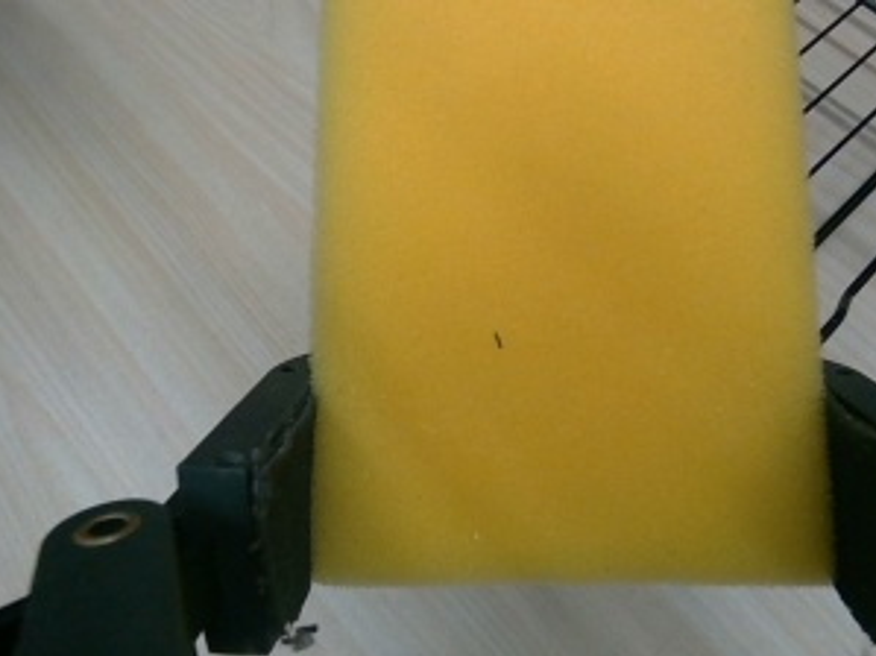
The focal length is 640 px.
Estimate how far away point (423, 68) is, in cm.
8.7
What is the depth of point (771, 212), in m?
0.085
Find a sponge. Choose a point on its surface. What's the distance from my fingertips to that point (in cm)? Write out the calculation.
Where the fingertips would meet: pixel (552, 400), depth ≈ 11.2 cm
Sponge: pixel (566, 355), depth ≈ 8.4 cm
Forward = object depth − fingertip depth = 8.4 − 11.2 = -2.8 cm
Right of the fingertips ≈ 0.0 cm
Down from the fingertips ≈ -0.8 cm
Distance = √(forward² + right² + down²) = √((-2.8)² + 0.0² + (-0.8)²) = 2.9 cm
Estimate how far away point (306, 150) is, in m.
0.264
